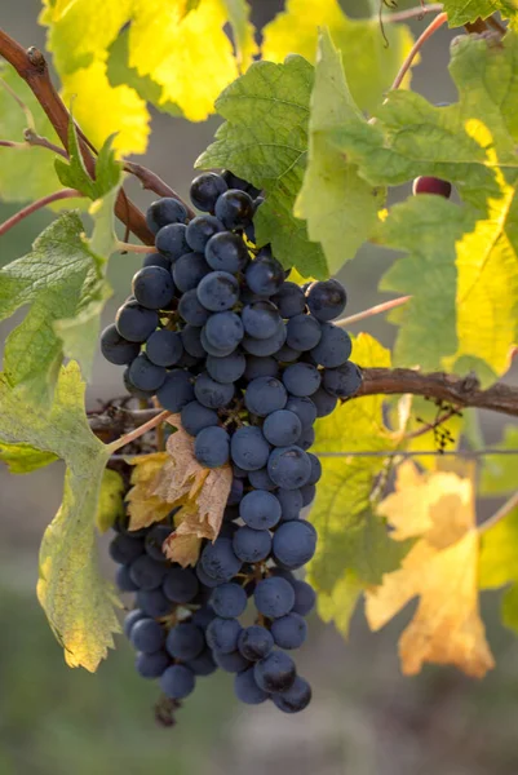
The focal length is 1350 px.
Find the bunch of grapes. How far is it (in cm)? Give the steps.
Position in the image: (240, 420)
Edge pixels: (225, 172), (240, 699)
Size in the image = √((240 - 225)² + (699 - 172)²) = 527 px
Physical size ≈ 16.9 cm
Distance = focal length · physical size / size in the image = 1350 · 16.9 / 527 = 43.3 cm
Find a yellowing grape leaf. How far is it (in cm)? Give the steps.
Position in the image: (352, 496)
Edge pixels: (341, 630), (364, 333)
Size in the image = √((364 - 341)² + (630 - 333)²) = 298 px
Physical size ≈ 11.7 cm
Distance = focal length · physical size / size in the image = 1350 · 11.7 / 298 = 53.0 cm
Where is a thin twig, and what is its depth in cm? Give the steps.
Position in the image: (417, 48)
Edge pixels: (390, 88), (443, 13)
Size in the image = √((443 - 390)² + (88 - 13)²) = 92 px
Physical size ≈ 3.3 cm
Distance = focal length · physical size / size in the image = 1350 · 3.3 / 92 = 48.4 cm
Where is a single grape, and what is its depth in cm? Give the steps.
Position in the image: (249, 448)
Edge pixels: (243, 428), (256, 469)
Size in the image = √((256 - 243)² + (469 - 428)²) = 43 px
Physical size ≈ 1.4 cm
Distance = focal length · physical size / size in the image = 1350 · 1.4 / 43 = 44.0 cm
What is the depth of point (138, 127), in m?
0.573
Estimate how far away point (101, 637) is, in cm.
44.0
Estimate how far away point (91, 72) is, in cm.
56.7
